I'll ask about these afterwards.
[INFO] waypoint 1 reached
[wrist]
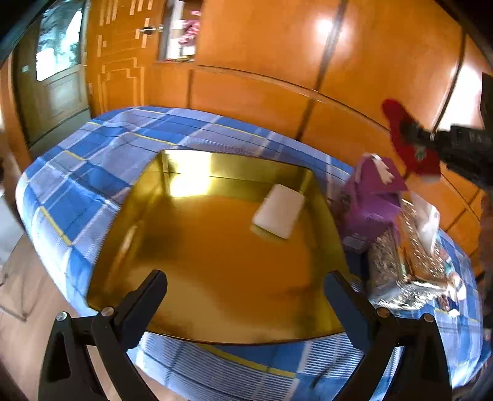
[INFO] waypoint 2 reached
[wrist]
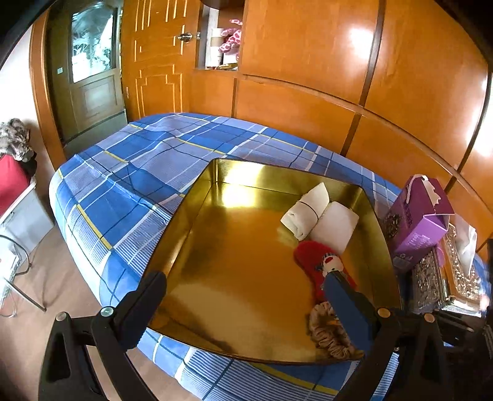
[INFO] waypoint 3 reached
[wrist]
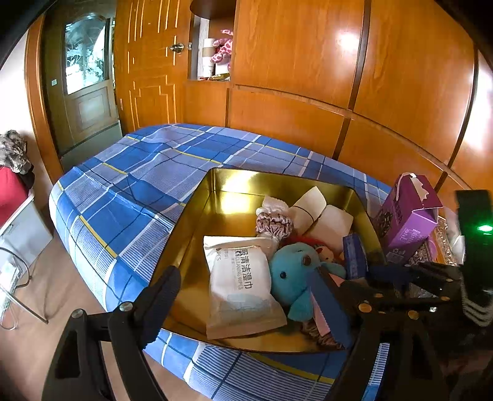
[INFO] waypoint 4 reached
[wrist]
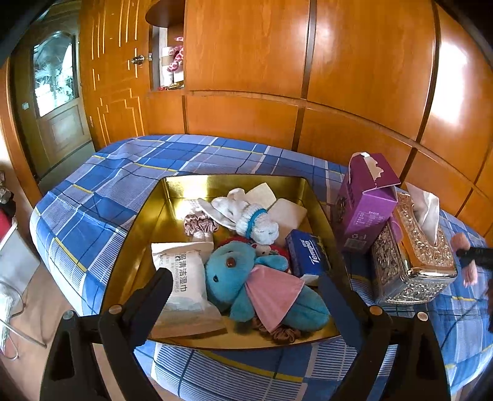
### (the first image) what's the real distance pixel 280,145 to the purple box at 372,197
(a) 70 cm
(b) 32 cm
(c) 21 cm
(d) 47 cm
b

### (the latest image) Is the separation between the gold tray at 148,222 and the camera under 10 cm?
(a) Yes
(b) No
b

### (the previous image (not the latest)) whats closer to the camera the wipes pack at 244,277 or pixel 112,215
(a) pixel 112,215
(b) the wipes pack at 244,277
b

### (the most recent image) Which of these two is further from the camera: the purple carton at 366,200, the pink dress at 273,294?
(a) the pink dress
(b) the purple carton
b

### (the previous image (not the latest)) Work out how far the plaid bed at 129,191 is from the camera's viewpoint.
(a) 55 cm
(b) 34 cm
b

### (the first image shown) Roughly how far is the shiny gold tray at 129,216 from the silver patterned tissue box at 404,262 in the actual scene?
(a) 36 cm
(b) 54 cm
a

